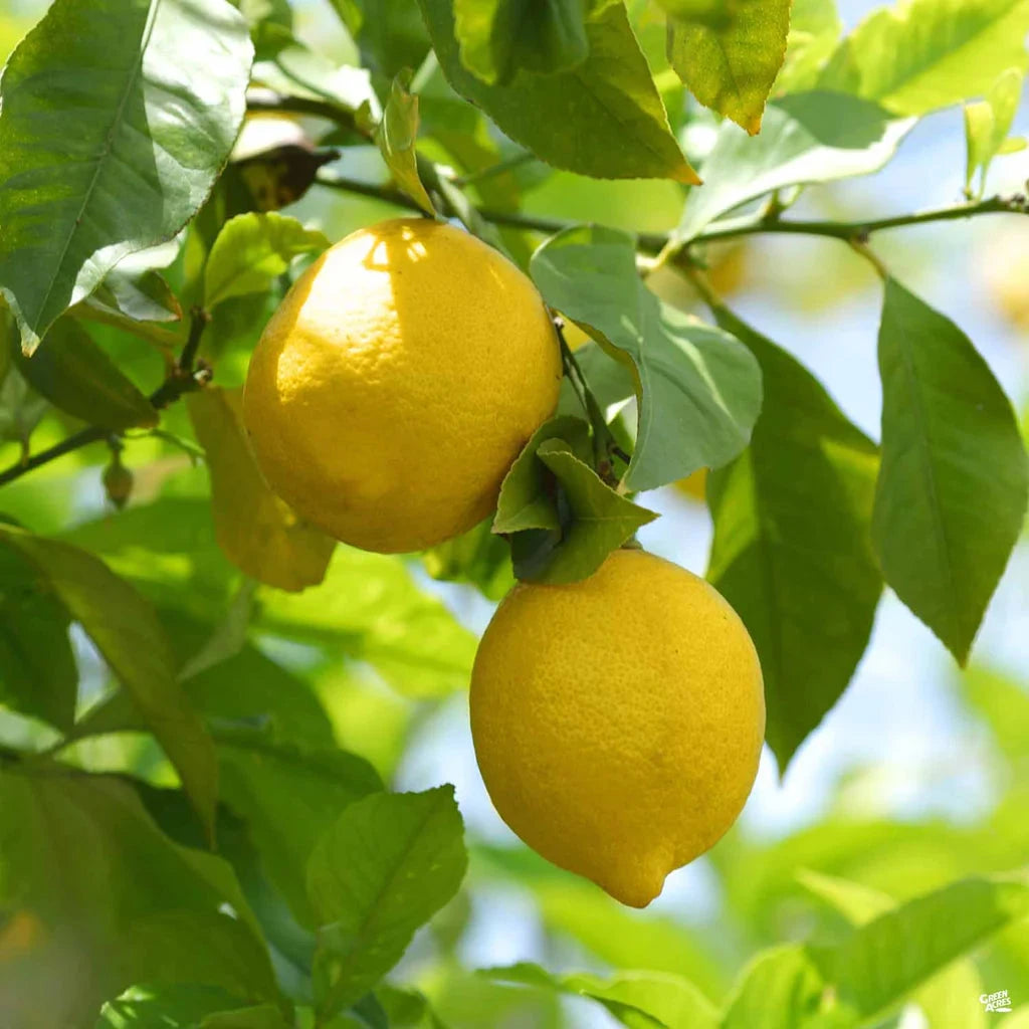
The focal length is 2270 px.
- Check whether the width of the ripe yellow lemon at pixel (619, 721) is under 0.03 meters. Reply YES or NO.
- NO
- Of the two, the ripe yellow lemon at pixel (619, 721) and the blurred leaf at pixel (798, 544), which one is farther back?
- The blurred leaf is further away.
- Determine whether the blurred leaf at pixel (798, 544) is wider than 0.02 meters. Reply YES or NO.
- YES
